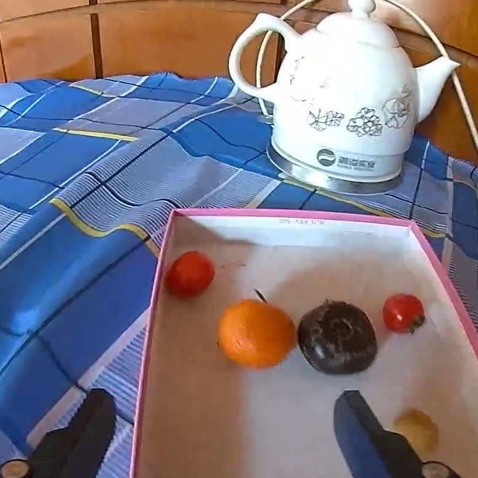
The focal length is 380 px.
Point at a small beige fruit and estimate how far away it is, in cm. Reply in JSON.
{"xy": [414, 423], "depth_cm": 15.7}
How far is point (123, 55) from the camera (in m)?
0.588
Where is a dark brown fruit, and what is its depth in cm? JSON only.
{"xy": [336, 336], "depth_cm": 19.2}
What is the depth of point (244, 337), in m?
0.188
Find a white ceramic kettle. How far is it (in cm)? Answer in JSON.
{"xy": [350, 96], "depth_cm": 28.2}
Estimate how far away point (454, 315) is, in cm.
20.6
